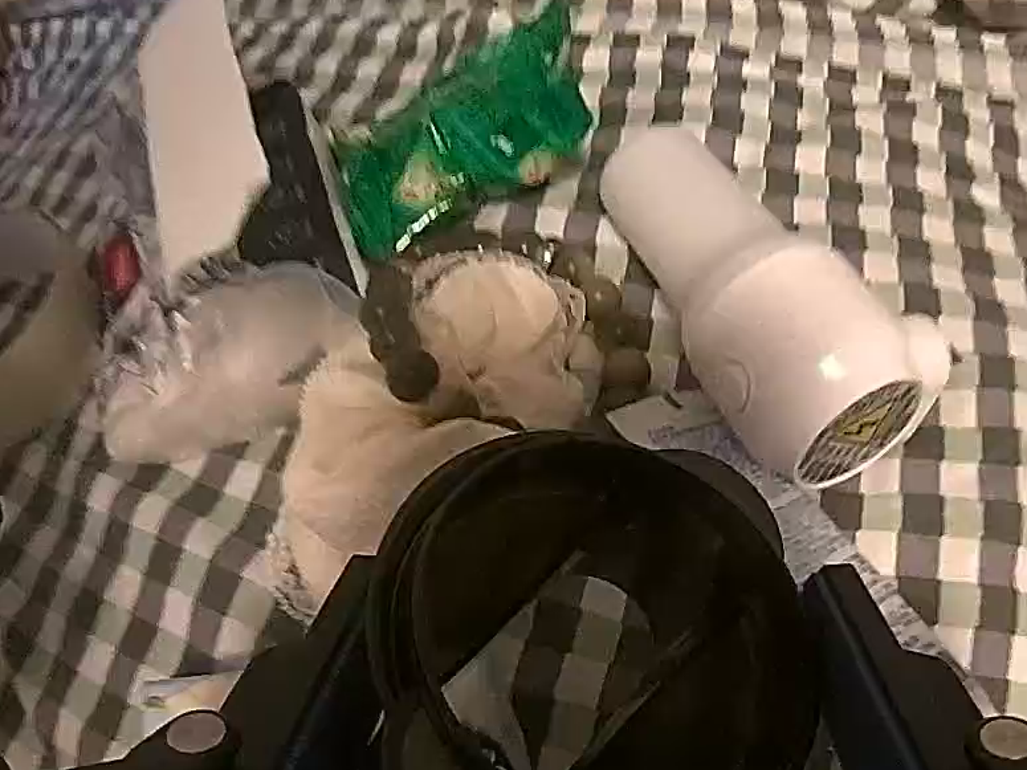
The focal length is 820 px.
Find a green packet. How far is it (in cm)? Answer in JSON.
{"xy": [473, 135], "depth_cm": 21.4}
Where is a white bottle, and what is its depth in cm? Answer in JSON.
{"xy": [765, 294], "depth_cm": 16.2}
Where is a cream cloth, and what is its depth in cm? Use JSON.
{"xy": [394, 427], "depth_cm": 16.0}
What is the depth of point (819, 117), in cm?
24.2
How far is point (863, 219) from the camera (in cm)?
21.8
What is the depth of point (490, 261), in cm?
20.1
